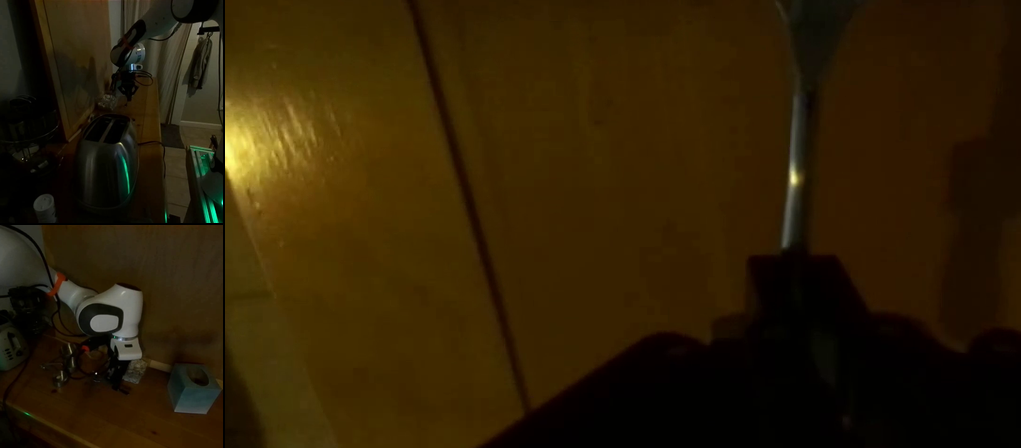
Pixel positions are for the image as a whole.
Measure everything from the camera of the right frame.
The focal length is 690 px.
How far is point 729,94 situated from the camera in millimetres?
197

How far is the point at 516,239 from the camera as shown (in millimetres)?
227

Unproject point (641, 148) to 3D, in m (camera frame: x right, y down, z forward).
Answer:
(0.006, -0.023, 0.208)

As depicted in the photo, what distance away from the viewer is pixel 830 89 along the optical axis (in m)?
0.19

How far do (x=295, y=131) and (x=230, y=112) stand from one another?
0.02 m

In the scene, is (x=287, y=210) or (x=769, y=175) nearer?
(x=769, y=175)

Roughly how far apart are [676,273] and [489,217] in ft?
0.20

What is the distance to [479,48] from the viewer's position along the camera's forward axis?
20.5 cm

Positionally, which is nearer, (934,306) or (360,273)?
(934,306)

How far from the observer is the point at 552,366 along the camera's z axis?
9.61 inches

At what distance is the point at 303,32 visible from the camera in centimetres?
21.2

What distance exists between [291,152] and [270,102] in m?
0.02

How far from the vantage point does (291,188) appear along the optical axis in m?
0.23

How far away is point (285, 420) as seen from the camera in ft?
4.82

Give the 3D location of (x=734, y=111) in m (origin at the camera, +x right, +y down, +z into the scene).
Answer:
(0.033, -0.033, 0.199)

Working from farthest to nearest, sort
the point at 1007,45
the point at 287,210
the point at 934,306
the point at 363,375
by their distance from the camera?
the point at 363,375 > the point at 287,210 > the point at 934,306 > the point at 1007,45

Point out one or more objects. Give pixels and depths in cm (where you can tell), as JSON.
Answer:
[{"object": "silver metal spoon", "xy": [802, 86]}, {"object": "brown wooden bench", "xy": [604, 152], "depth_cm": 21.1}]

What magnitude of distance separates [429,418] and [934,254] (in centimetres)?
18.6
